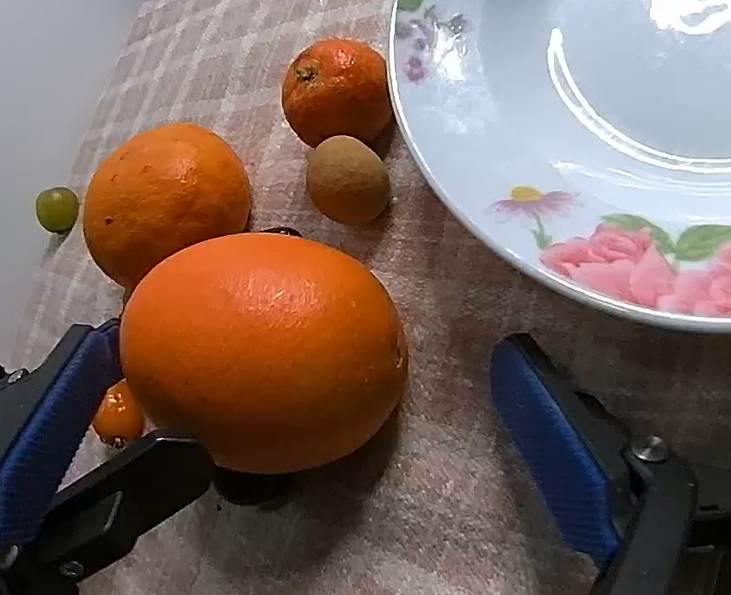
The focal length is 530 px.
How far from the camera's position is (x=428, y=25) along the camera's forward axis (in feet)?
0.458

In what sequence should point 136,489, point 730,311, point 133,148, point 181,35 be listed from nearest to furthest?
1. point 730,311
2. point 136,489
3. point 133,148
4. point 181,35

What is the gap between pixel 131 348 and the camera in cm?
11.9

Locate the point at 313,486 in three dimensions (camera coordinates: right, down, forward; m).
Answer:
(-0.014, 0.059, 0.156)

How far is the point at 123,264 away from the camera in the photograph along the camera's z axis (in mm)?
183

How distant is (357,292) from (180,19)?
1.002ft

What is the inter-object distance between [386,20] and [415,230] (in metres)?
0.096

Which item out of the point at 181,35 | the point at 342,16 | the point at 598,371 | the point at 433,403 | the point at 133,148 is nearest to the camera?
the point at 598,371

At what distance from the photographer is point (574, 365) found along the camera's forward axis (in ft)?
0.404

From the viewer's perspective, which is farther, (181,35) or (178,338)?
(181,35)

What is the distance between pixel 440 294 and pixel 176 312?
7.4cm

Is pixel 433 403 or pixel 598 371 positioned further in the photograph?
pixel 433 403

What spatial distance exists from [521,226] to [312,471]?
0.097 metres

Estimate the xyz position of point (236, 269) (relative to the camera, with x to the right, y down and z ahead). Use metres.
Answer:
(-0.029, -0.006, 0.117)

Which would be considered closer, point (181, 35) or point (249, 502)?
point (249, 502)

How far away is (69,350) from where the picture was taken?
9.8 centimetres

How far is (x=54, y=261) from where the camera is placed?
13.08 inches

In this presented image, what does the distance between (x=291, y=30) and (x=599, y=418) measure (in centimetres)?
22.0

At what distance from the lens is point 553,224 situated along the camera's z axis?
0.106 meters

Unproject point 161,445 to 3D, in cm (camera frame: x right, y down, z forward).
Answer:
(-4.0, 3.1, 9.9)

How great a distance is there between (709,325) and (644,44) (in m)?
0.088

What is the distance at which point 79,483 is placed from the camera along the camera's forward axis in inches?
3.67

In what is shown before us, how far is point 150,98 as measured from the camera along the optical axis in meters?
0.307
